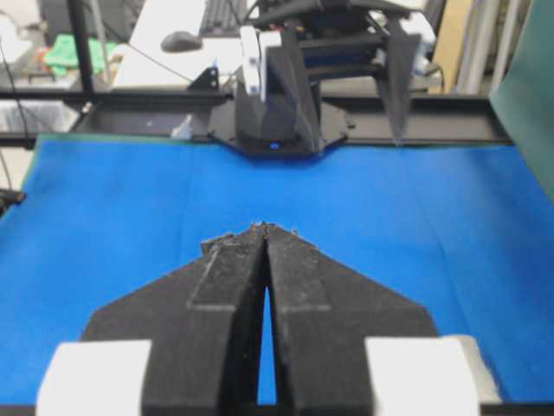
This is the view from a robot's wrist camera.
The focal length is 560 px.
How much more distant than pixel 27,368 is pixel 153,126? 0.397 meters
How far is pixel 465,100 from me, looking through this camera? 0.952 meters
Can you see whether pixel 98,280 or pixel 490,371 is farther from the camera? pixel 98,280
Find the distance between pixel 371,249 and the camera. 0.621 meters
i need the depth for pixel 125,85 1.090 meters
